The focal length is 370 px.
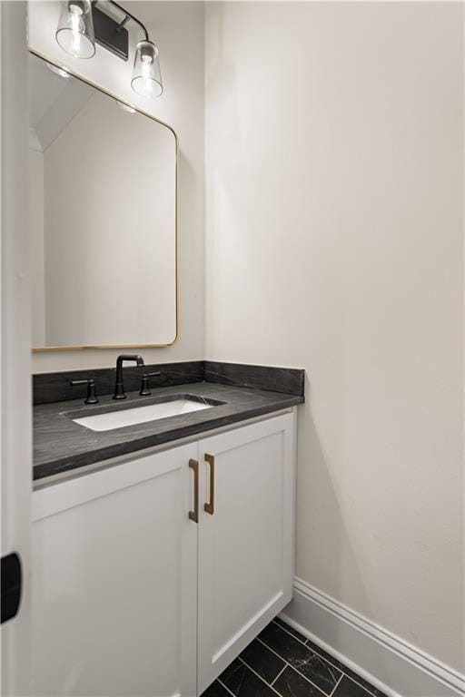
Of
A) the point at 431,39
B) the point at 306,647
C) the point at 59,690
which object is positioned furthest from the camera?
the point at 306,647

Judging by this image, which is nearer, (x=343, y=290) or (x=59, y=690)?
(x=59, y=690)

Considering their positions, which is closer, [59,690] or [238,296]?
[59,690]

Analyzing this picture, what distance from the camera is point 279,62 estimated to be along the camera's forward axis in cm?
151

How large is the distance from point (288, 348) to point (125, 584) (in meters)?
0.97

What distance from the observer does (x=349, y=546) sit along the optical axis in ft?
4.36

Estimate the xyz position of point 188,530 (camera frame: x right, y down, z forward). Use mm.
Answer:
(-122, 505, 1021)

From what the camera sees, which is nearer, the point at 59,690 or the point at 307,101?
the point at 59,690

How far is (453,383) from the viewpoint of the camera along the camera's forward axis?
43.1 inches

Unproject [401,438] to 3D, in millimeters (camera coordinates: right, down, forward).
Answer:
(552, 295, 1201)

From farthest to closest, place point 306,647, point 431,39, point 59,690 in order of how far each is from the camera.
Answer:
point 306,647, point 431,39, point 59,690

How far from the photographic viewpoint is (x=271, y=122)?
154 centimetres

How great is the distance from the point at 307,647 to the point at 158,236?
174 cm

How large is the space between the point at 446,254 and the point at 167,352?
115cm

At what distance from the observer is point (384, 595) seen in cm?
124

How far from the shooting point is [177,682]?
1.00 meters

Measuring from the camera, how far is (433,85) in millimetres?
1115

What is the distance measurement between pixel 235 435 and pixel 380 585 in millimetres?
729

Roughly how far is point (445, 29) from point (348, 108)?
323mm

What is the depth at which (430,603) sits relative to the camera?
1.14m

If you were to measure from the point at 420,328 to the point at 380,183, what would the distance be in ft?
1.66

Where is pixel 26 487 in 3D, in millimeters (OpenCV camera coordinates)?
(-213, 144, 382)

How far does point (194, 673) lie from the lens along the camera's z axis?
3.43 feet
